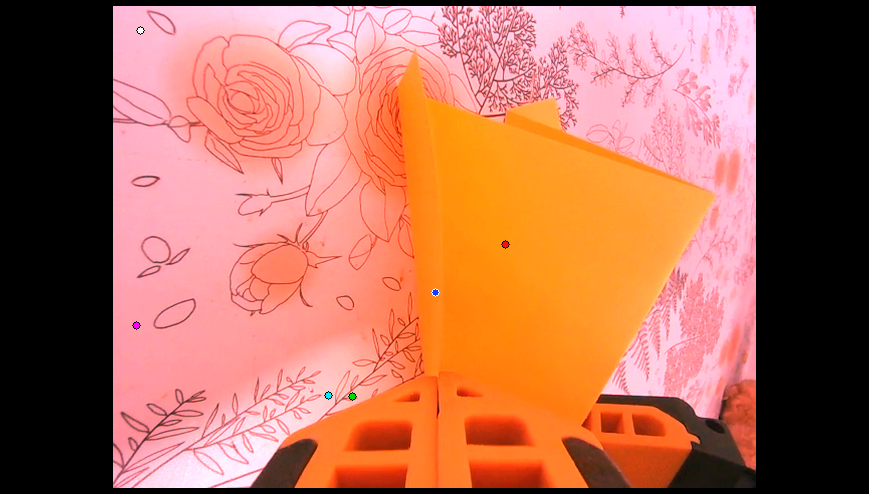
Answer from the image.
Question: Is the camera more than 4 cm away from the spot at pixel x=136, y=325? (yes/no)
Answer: yes

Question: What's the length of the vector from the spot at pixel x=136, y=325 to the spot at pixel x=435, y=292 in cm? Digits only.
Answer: 6.6

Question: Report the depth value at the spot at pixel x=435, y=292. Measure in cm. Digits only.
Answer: 10.6

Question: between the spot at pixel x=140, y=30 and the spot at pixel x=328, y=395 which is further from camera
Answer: spot at pixel x=328, y=395

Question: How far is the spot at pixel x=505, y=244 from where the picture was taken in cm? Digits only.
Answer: 10.1

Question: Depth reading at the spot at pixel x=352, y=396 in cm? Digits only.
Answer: 11.4

